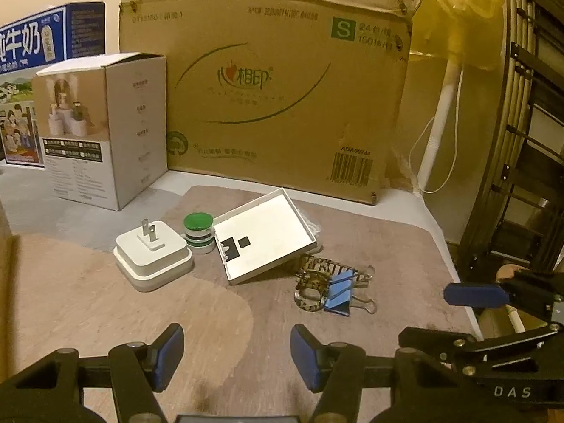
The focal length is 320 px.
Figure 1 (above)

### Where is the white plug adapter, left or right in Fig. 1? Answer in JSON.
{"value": "left"}

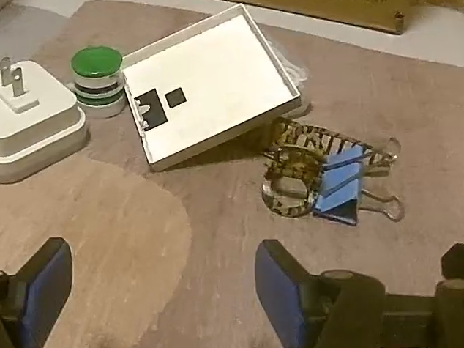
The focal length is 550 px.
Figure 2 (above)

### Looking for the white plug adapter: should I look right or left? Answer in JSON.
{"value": "left"}

